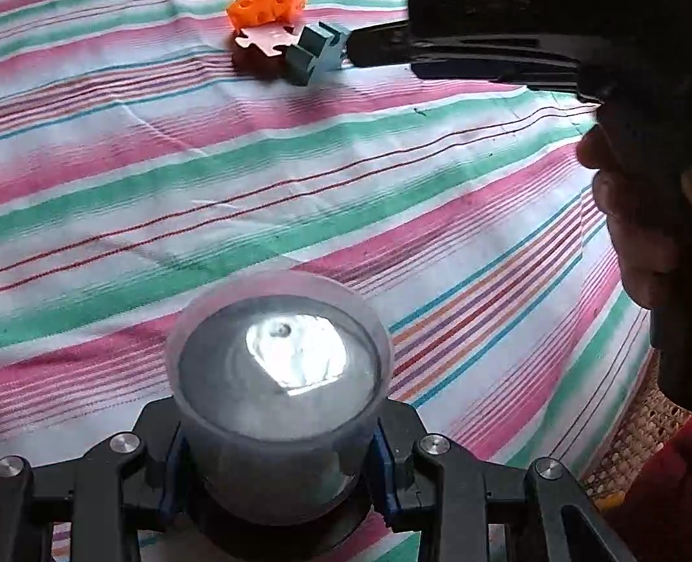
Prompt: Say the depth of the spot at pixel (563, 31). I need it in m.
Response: Estimated at 0.075 m.

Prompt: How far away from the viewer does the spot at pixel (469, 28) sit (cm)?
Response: 9.1 cm or so.

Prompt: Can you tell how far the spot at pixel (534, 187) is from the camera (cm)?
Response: The depth is 24.9 cm.

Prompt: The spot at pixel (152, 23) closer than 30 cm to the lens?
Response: Yes.

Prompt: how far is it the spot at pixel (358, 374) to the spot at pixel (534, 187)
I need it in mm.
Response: roughly 232 mm

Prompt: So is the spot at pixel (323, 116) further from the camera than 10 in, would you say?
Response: No.

